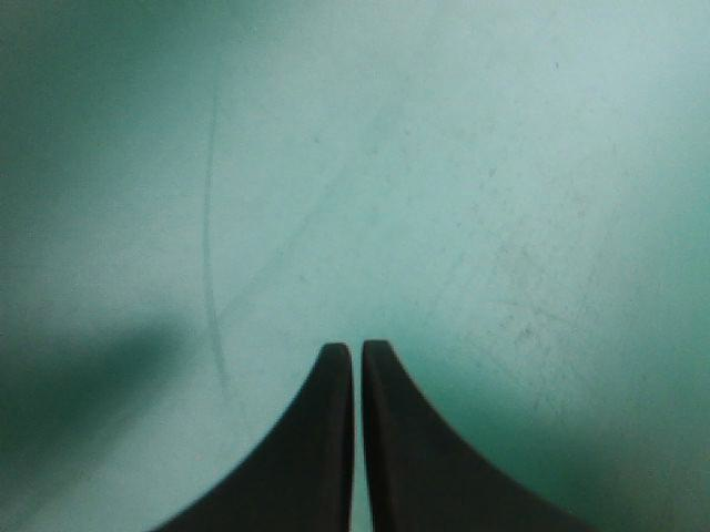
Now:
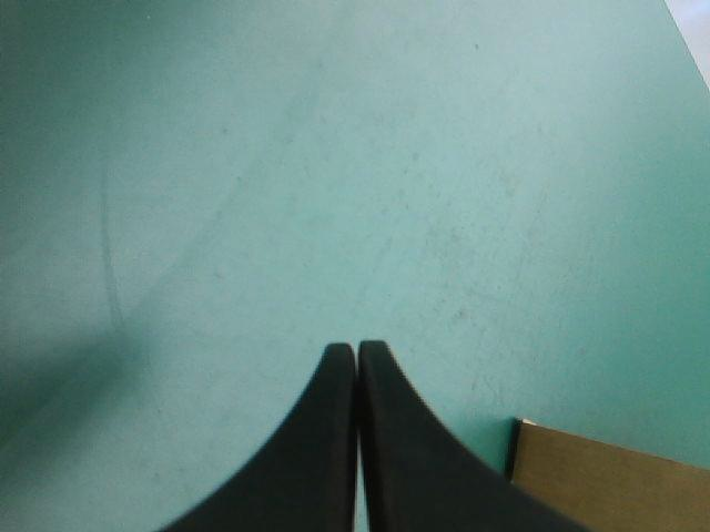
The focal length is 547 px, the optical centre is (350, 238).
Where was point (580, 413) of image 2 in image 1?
[639, 442]
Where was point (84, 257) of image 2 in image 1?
[187, 255]
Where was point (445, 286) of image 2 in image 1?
[513, 303]
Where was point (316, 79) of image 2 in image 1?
[403, 92]
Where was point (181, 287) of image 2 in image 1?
[269, 288]
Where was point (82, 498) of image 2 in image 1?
[172, 483]
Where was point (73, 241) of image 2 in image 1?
[178, 238]
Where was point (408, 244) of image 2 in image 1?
[480, 259]
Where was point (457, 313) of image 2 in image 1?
[524, 331]
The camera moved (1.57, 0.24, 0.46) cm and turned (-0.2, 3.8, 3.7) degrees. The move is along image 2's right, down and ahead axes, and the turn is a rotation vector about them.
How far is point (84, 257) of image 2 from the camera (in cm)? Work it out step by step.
In image 1: (187, 255)
Lens distortion: small
Corrected for the turn = (187, 255) rotated by (0.2, -3.8, -3.7) degrees = (148, 265)
Disparity in x = 148 − 84 = 64 px
Pixels from centre = 148 − 350 = -202 px
Depth = (focal length × move right − pixels from centre × move ahead) ÷ disparity = (547 × 1.57 − (-202) × 0.46) ÷ 64 = (858.79 − (-92.92)) ÷ 64 = 951.71 ÷ 64 = 14.9 cm
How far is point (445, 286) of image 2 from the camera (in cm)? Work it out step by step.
In image 1: (513, 303)
Lens distortion: small
Corrected for the turn = (513, 303) rotated by (0.2, -3.8, -3.7) degrees = (478, 291)
Disparity in x = 478 − 445 = 33 px
Pixels from centre = 478 − 350 = 128 px
Depth = (focal length × move right − pixels from centre × move ahead) ÷ disparity = (547 × 1.57 − 128 × 0.46) ÷ 33 = (858.79 − 58.88) ÷ 33 = 799.91 ÷ 33 = 24.2 cm
